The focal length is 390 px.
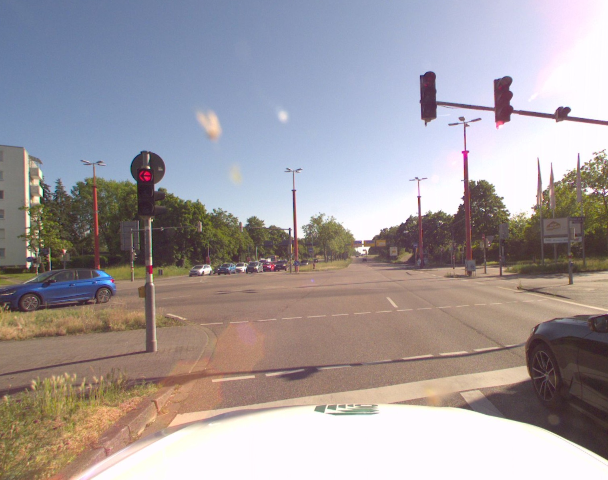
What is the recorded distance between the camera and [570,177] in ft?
122

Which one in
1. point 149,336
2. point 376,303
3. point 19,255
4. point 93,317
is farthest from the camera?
point 19,255

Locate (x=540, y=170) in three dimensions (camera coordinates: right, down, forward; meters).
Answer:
(21.18, -6.13, 32.86)

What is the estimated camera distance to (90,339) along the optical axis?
8550 mm

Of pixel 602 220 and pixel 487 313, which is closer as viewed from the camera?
pixel 487 313

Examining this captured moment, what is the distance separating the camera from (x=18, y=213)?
6126 cm

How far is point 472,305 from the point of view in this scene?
38.7ft

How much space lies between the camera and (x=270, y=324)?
9518 mm

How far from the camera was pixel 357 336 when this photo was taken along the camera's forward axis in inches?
302

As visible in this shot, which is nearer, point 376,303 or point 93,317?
point 93,317

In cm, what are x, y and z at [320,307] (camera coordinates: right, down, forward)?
(60, 217, 1252)

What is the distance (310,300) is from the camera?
14742mm

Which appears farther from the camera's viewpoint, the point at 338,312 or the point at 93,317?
the point at 338,312

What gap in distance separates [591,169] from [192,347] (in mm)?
41293

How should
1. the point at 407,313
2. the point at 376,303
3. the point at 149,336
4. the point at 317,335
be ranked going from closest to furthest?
the point at 317,335 → the point at 149,336 → the point at 407,313 → the point at 376,303

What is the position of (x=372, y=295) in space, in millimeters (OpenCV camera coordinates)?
(2976, 2313, 16126)

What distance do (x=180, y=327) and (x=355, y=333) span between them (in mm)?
4251

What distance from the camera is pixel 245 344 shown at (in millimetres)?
7429

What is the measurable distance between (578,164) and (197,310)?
34247 millimetres

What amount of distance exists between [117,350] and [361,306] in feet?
24.2

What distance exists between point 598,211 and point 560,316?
1637 inches

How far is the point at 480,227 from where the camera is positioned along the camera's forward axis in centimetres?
6071

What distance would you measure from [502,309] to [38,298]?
15888 mm
